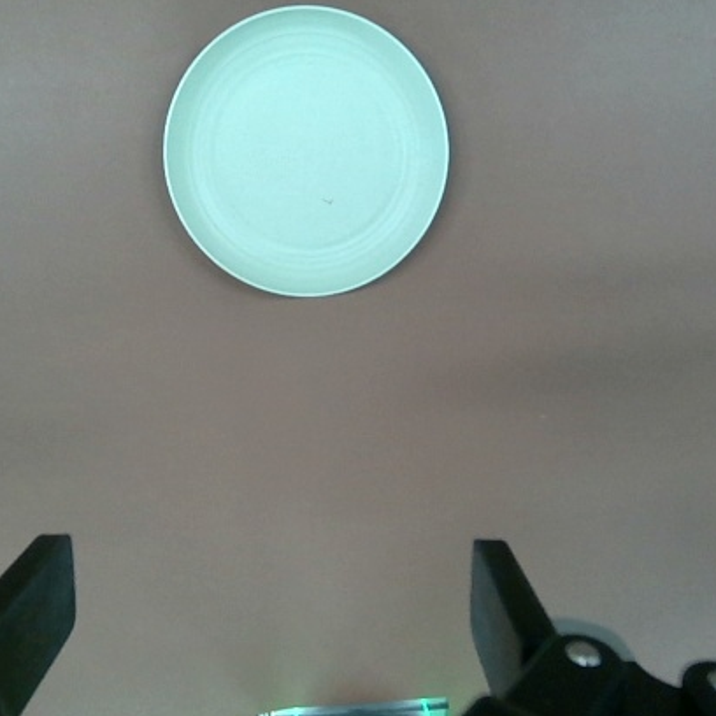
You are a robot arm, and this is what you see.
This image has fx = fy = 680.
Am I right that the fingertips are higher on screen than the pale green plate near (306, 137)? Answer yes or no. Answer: no
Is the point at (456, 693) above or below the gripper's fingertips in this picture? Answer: below
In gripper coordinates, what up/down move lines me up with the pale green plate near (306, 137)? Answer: 15.2 centimetres up
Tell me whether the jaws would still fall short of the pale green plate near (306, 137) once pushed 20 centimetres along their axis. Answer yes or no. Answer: yes
